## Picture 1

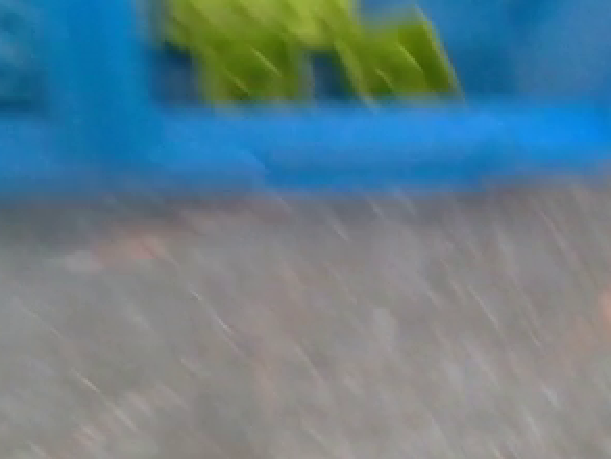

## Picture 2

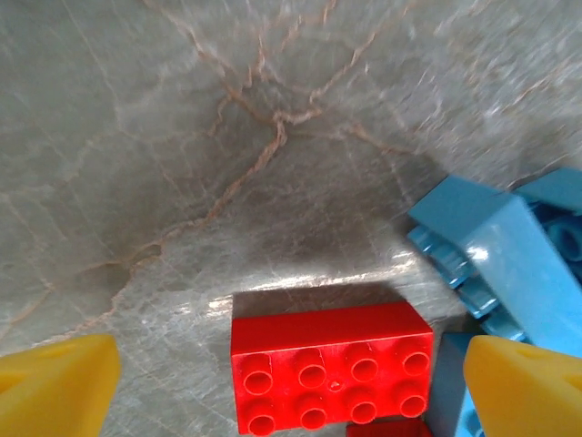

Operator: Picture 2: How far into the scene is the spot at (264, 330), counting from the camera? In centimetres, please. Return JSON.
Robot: {"value_cm": 11.7}
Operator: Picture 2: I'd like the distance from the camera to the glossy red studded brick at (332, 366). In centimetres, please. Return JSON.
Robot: {"value_cm": 11.1}
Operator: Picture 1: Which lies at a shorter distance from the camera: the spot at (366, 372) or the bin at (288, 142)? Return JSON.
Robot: {"value": "bin at (288, 142)"}
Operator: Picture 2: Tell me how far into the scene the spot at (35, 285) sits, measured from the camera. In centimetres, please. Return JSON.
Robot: {"value_cm": 11.2}
